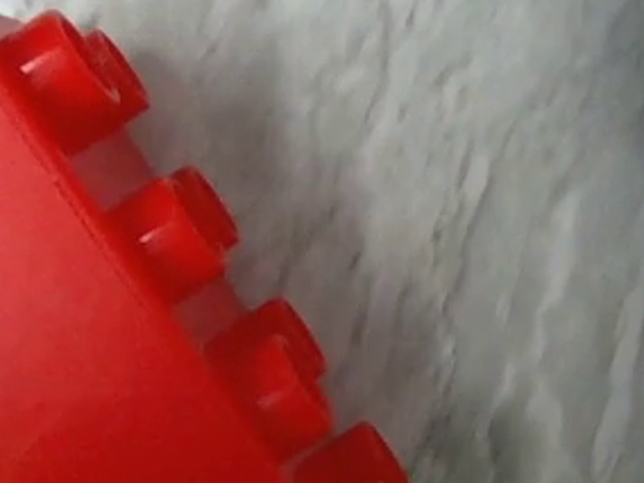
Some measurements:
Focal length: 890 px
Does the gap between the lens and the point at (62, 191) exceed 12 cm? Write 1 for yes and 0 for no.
0

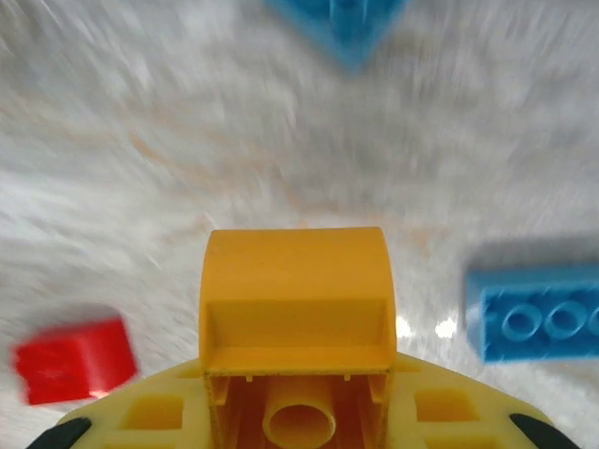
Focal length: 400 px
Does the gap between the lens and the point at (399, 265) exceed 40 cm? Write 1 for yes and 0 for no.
0

